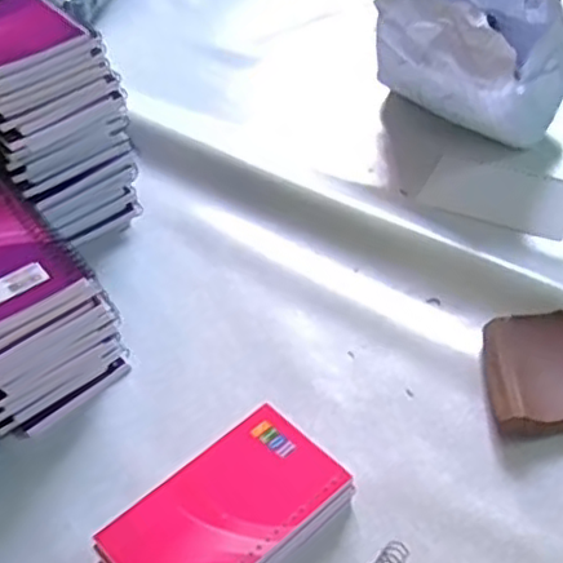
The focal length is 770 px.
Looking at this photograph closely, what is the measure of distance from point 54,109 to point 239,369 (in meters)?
0.23

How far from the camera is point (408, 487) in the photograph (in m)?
0.47

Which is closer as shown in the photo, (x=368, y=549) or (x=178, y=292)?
(x=368, y=549)

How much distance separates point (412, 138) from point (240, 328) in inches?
10.41

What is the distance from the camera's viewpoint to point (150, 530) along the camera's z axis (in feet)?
1.44

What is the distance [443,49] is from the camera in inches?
25.52

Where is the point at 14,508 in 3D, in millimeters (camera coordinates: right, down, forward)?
(-165, 141, 493)

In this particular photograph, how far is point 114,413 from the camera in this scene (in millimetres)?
536

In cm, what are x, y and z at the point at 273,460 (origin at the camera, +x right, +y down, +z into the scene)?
(-0.5, 10.9, 47.0)

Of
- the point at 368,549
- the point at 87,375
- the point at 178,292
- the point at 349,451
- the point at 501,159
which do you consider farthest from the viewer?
the point at 501,159

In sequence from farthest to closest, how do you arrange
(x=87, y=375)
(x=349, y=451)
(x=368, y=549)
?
(x=87, y=375) > (x=349, y=451) > (x=368, y=549)

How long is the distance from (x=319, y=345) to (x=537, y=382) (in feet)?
0.52

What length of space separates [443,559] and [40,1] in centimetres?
48.8

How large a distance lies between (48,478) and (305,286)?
23.0 cm

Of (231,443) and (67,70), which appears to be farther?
(67,70)

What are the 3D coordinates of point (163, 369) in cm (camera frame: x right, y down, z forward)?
(-8.3, 6.3, 55.9)

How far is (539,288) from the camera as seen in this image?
55.9 centimetres

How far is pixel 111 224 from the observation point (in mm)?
675

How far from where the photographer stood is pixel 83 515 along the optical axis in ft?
1.58

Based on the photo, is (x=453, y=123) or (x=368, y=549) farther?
(x=453, y=123)

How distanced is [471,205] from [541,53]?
0.477 ft

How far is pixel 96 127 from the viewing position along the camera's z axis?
23.90 inches

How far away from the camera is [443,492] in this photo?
464 mm
